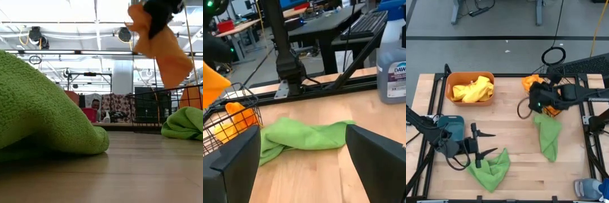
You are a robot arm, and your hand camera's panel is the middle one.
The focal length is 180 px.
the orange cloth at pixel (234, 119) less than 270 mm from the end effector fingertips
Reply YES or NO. NO
